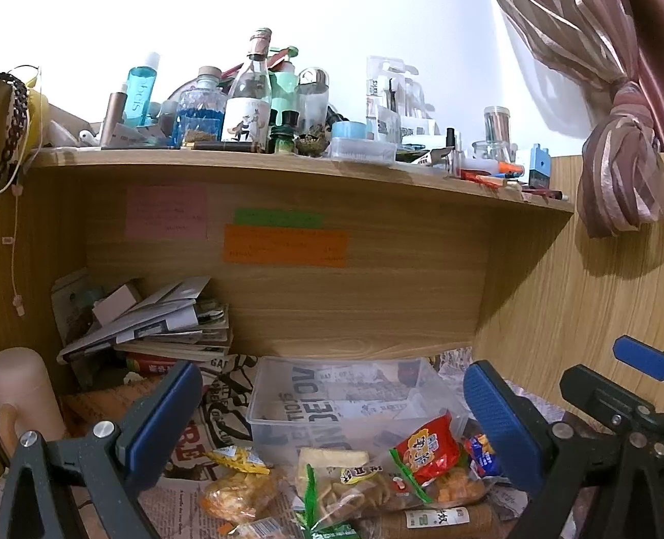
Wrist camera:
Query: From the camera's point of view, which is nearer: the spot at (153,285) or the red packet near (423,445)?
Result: red packet near (423,445)
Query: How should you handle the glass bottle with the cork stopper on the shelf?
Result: Gently, keeping it upright
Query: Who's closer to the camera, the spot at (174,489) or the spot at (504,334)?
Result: spot at (174,489)
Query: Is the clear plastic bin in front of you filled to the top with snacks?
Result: No, it looks empty
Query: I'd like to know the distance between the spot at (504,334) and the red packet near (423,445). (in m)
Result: 0.381
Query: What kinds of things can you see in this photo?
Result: Bottles, snack packets, a clear bin, papers, sticky notes, a curtain
